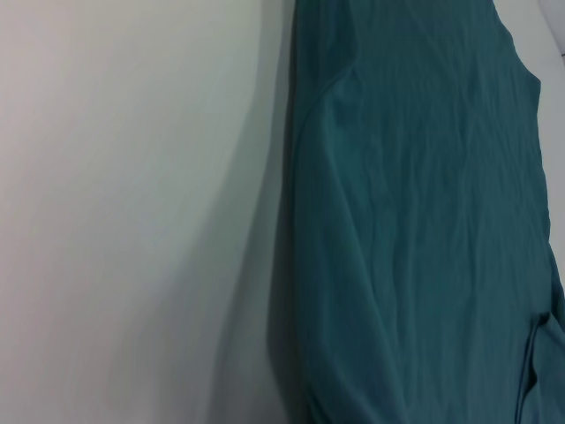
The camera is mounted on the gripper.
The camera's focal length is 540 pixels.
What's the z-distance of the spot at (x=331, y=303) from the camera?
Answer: 25.9 centimetres
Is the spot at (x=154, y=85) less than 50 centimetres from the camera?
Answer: yep
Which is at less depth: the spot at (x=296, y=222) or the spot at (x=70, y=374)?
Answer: the spot at (x=70, y=374)
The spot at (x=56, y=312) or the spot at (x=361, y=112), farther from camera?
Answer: the spot at (x=361, y=112)
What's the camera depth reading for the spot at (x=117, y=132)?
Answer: 18.6 centimetres
